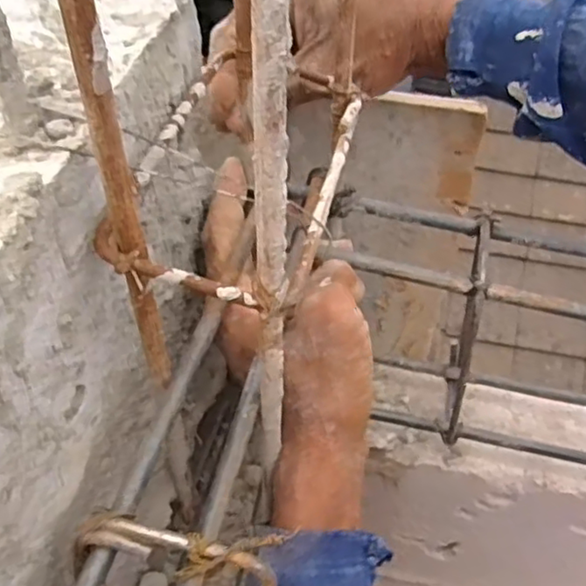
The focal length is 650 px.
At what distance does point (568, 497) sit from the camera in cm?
40.7

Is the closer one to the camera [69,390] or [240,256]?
[69,390]

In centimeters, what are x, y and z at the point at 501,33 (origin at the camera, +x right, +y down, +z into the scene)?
(10.1, -12.5, 31.0)

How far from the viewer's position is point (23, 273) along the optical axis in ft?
0.593

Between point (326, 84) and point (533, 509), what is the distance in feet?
1.028

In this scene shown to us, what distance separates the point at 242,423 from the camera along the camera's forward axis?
0.823 feet

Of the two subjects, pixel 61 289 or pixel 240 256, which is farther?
pixel 240 256

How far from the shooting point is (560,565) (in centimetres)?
48.2

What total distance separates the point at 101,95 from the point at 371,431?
1.001 feet

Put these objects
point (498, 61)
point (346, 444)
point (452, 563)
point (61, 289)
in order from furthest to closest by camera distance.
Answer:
1. point (452, 563)
2. point (498, 61)
3. point (346, 444)
4. point (61, 289)

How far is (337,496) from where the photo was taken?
279 mm

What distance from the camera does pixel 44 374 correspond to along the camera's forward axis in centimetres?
20.5

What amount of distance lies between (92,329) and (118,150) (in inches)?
2.90

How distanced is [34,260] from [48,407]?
51mm

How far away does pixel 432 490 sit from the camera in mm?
438

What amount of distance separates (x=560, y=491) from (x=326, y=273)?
0.766 feet

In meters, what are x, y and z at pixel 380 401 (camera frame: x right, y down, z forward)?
(0.061, 0.076, 0.451)

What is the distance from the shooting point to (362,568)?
0.914 ft

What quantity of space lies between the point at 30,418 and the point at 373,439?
25.9 centimetres

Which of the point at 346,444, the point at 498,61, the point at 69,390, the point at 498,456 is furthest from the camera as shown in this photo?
the point at 498,456

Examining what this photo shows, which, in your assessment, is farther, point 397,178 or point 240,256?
point 397,178

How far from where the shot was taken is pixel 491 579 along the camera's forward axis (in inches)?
20.51

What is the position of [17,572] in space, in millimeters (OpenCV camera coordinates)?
(-86, 87, 209)
